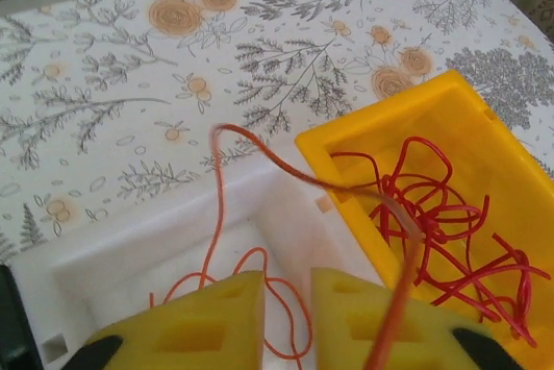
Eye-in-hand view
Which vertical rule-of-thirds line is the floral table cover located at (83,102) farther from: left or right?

Right.

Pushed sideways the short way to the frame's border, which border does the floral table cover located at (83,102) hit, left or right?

Left.

